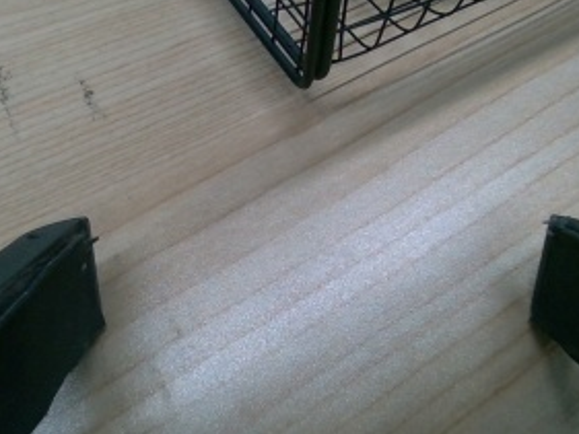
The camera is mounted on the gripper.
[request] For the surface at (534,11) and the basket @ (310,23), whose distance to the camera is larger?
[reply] surface at (534,11)
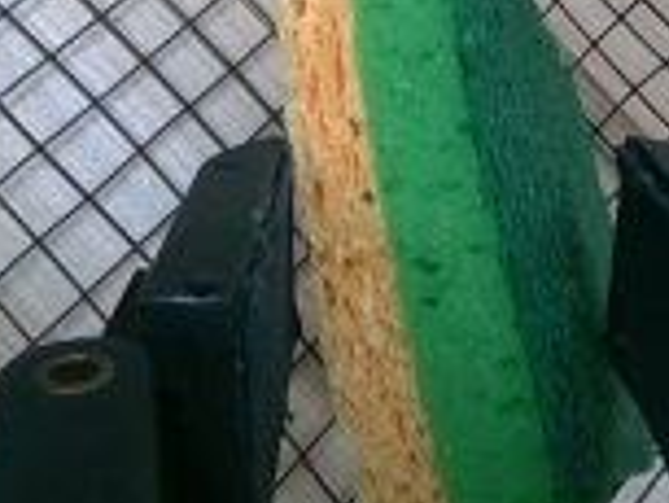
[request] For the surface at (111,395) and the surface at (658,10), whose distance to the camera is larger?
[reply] surface at (658,10)
